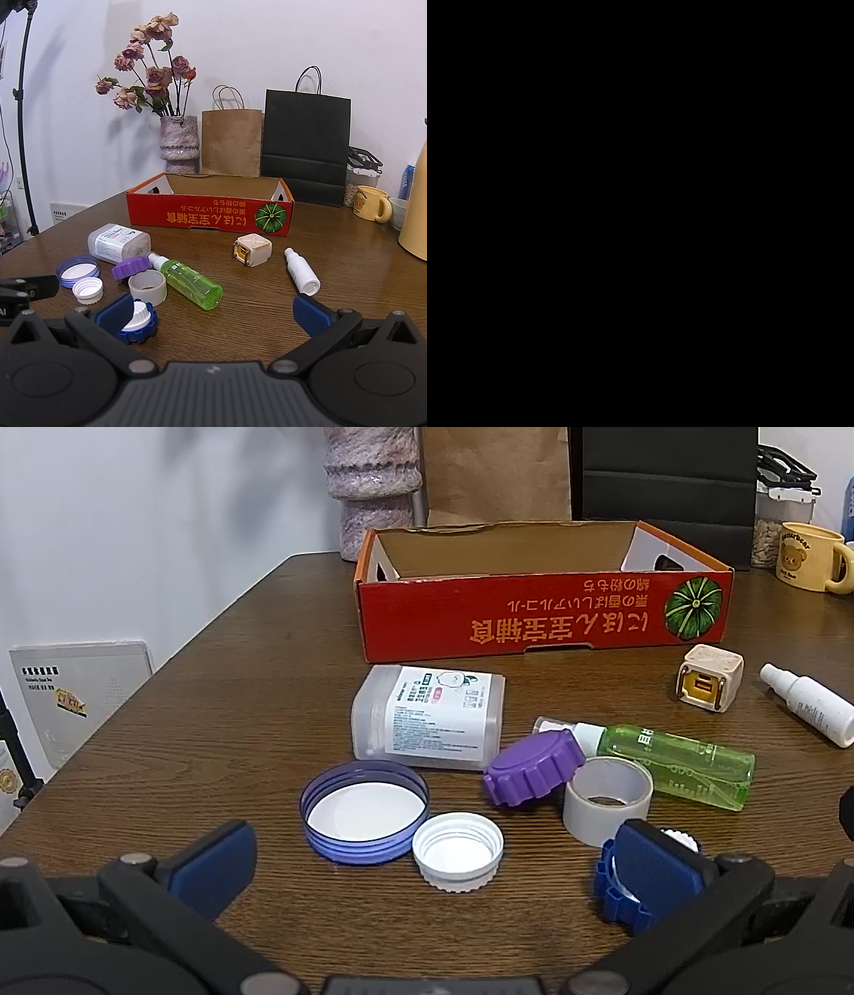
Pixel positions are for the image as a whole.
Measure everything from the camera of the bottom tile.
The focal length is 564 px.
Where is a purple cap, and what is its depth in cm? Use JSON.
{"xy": [534, 768], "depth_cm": 26.7}
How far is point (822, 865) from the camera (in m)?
0.228
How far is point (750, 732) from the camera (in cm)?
34.3
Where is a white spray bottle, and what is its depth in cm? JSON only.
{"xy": [815, 704], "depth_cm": 33.0}
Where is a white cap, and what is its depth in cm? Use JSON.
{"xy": [458, 852], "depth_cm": 24.9}
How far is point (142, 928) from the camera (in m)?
0.071
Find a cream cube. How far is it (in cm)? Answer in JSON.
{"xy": [709, 676], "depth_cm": 36.6}
